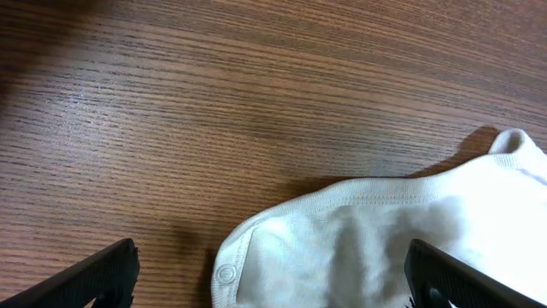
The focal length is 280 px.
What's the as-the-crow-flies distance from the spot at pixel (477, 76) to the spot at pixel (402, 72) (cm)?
Approximately 4.9 cm.
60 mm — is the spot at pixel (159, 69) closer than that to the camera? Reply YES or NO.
NO
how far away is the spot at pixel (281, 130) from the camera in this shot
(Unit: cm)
Looks like 13.2 cm.
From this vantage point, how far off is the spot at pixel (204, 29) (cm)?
Its depth is about 11.9 cm.
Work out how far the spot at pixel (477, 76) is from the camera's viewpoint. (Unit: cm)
Its depth is about 15.4 cm.
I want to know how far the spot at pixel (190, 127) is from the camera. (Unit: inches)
Its depth is about 4.8 in.
